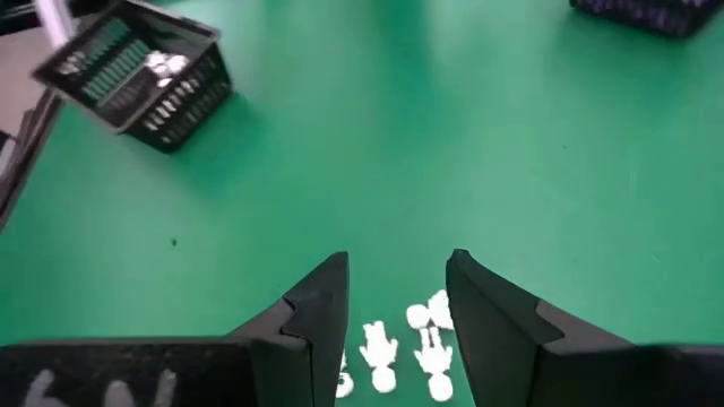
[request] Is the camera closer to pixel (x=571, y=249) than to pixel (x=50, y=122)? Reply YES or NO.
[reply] YES
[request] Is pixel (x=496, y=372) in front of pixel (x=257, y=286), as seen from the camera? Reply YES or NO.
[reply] YES
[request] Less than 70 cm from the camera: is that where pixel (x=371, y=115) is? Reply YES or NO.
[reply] YES
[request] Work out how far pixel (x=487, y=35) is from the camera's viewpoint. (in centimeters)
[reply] That's 30.3 cm.
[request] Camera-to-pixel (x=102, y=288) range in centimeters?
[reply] I'd say 27.1 cm.
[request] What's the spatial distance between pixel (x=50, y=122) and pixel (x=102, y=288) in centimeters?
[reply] About 23.0 cm.
